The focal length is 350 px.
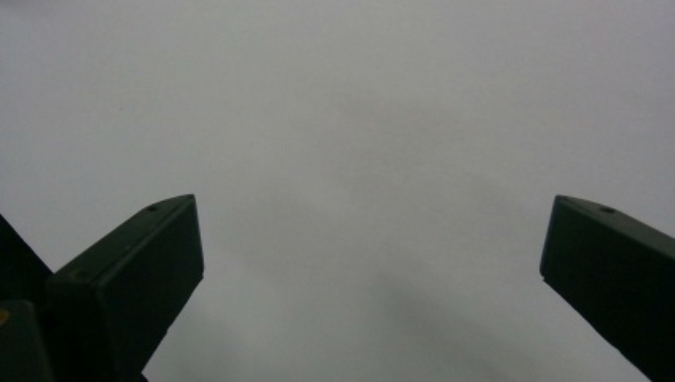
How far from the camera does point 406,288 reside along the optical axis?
5.99 inches

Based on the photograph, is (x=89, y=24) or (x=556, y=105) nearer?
(x=556, y=105)

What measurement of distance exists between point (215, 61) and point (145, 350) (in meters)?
0.21

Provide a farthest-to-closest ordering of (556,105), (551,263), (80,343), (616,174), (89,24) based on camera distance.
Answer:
(89,24) → (556,105) → (616,174) → (551,263) → (80,343)

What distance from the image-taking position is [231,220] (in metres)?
0.18

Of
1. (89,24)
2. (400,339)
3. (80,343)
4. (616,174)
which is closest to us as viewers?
(80,343)

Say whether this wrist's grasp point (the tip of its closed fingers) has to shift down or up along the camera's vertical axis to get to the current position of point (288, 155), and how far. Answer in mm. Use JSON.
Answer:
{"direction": "up", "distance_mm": 26}

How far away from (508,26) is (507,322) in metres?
0.18

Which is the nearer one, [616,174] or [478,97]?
[616,174]

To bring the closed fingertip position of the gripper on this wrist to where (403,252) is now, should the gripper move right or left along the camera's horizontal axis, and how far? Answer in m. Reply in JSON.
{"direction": "right", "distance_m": 0.022}

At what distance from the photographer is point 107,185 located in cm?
19.4

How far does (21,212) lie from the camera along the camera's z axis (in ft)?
0.62

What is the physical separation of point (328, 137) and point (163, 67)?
0.438ft

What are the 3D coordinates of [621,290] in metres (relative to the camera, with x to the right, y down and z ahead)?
(0.058, 0.021, 0.070)

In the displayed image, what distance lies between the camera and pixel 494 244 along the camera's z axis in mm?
157

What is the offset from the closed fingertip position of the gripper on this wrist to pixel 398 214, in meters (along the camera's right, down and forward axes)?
(0.021, 0.005, 0.056)

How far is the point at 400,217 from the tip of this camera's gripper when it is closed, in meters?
0.06

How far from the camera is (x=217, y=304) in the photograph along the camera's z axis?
157 millimetres

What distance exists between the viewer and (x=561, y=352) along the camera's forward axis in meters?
0.14

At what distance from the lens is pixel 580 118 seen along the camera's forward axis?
0.18 metres

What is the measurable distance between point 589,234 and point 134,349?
9.8 centimetres

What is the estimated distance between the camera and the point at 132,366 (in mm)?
64

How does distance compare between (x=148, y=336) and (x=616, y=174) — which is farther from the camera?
(x=616, y=174)

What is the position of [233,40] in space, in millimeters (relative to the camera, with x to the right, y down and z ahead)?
(-73, -105, 242)

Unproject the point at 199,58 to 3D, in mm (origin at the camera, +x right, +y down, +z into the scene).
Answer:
(-94, -91, 236)

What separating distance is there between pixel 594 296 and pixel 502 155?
113 millimetres

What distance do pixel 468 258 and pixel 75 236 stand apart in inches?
7.81
